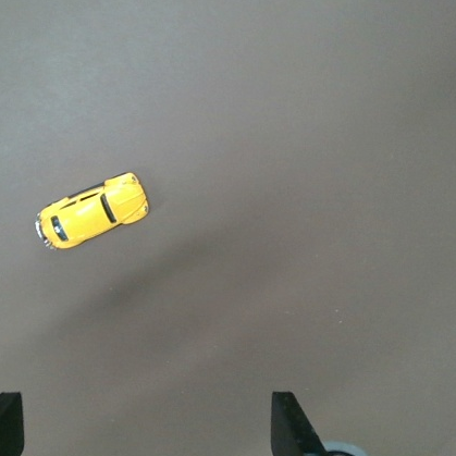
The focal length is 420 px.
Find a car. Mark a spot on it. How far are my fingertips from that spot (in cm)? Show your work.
Where the fingertips would meet: at (148, 401), depth ≈ 16.4 cm
Car: at (94, 211), depth ≈ 39.1 cm
Ahead = object depth − fingertip depth = 39.1 − 16.4 = 22.7 cm
Right of the fingertips ≈ -6.5 cm
Down from the fingertips ≈ -9.0 cm
Straight-line distance = √(ahead² + right² + down²) = √(22.7² + (-6.5)² + (-9.0)²) = 25.3 cm
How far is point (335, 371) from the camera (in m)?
0.511
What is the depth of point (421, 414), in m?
0.545
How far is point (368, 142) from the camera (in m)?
0.449
